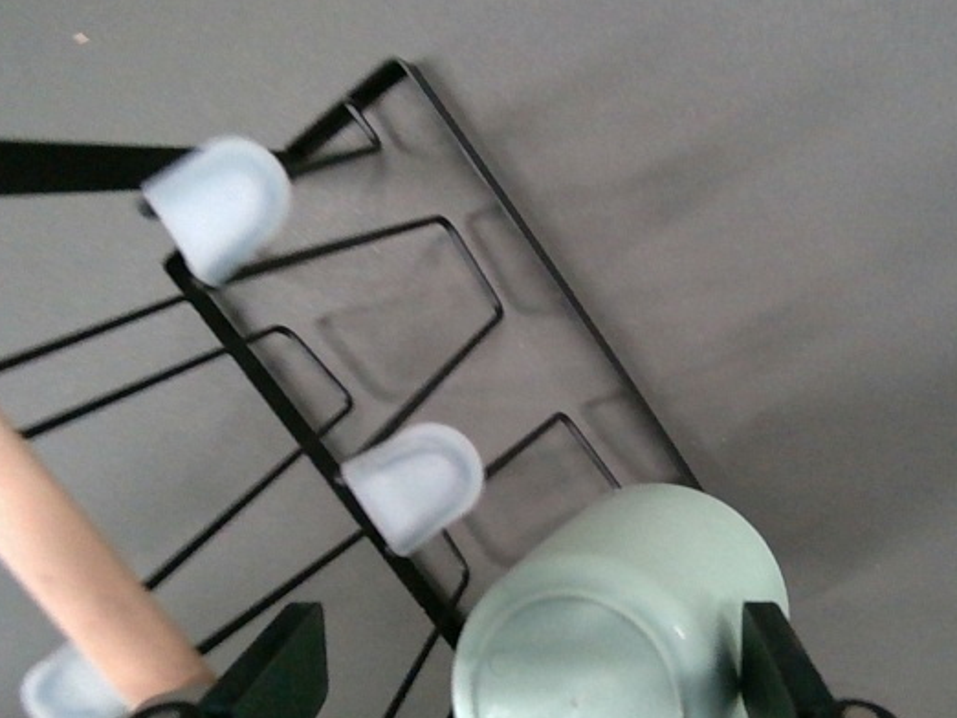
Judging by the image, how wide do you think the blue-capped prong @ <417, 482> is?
2.5 cm
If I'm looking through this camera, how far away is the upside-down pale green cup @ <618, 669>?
14.4 cm
